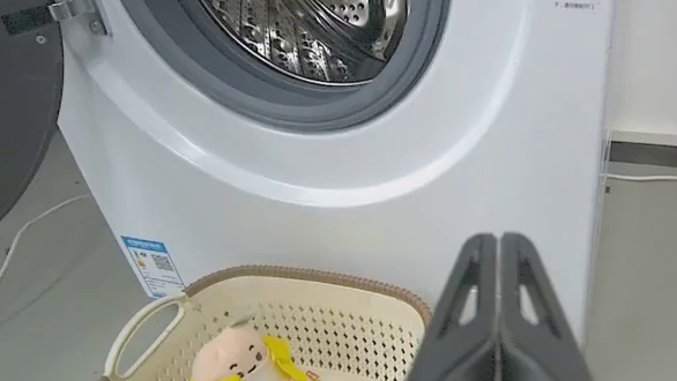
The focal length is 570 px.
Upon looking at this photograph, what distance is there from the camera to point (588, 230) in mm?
490

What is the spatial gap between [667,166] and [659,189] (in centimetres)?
6.7

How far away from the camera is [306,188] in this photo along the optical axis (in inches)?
25.14

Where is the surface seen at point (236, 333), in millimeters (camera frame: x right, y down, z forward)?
(-99, 142, 600)

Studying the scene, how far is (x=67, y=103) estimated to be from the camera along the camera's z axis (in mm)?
711

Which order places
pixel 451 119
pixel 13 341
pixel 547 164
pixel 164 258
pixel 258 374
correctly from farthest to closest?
1. pixel 13 341
2. pixel 164 258
3. pixel 258 374
4. pixel 451 119
5. pixel 547 164

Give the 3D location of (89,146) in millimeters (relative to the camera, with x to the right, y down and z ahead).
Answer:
(-277, -50, 737)

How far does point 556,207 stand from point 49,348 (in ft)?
2.429

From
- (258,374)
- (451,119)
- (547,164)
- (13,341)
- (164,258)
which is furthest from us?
(13,341)

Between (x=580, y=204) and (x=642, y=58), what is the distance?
21.57 inches

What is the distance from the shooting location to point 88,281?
1012 mm

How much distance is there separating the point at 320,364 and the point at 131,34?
0.418m

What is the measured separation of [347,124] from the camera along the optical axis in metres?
0.575

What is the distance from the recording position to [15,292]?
1022mm

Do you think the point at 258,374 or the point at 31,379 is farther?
the point at 31,379

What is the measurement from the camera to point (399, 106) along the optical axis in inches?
21.10

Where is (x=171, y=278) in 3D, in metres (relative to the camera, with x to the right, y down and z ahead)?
(-0.215, 0.119, 0.825)

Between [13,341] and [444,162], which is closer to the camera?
[444,162]

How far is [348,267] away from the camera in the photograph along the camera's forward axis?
659 mm

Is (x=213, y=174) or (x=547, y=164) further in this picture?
(x=213, y=174)

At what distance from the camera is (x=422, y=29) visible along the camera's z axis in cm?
48.1

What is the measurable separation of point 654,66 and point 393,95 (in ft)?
1.966

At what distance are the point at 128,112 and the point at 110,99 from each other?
0.069ft
